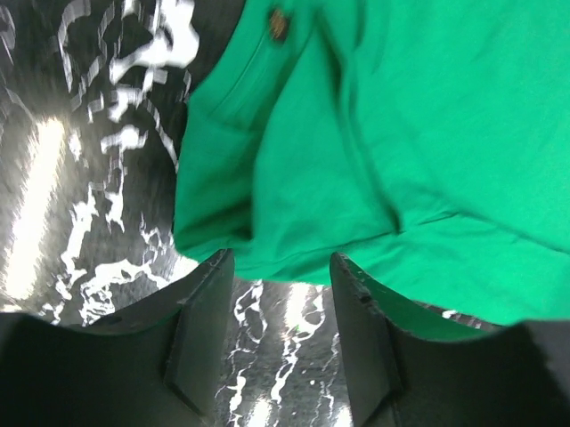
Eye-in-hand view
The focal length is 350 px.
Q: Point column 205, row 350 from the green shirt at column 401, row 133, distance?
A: 21.0 cm
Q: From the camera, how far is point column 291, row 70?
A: 20.7 cm
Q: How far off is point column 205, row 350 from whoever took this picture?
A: 9.8 cm
